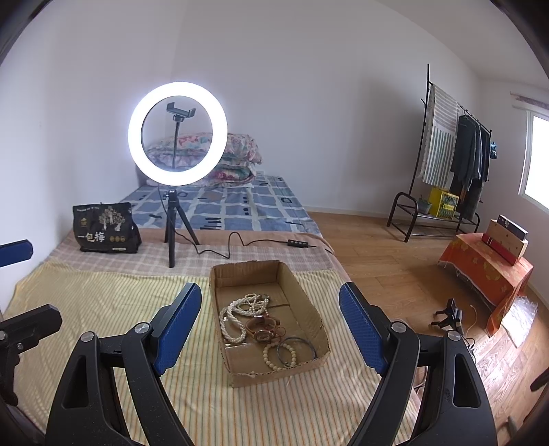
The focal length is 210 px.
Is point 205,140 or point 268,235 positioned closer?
point 268,235

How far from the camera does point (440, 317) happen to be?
791 mm

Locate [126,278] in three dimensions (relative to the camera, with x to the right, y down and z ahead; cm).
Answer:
(-36.5, 12.8, 43.7)

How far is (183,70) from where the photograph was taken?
126.0 cm

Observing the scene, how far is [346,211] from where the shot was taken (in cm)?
200.6

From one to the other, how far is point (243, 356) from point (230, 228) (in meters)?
0.534

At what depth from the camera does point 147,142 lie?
1.190 m

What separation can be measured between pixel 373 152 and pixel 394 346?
2.068 m

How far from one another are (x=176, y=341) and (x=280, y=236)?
667 mm

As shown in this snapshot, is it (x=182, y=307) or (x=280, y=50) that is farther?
(x=280, y=50)

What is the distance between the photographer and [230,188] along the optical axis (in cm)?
127.2

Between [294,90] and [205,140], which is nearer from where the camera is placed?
[205,140]

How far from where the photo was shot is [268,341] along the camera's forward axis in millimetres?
341

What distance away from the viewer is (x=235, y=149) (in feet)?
3.770

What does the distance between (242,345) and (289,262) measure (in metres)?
0.311

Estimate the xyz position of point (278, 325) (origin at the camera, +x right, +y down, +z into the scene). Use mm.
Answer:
(17, 193, 389)

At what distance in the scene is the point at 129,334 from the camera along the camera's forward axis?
0.064 m
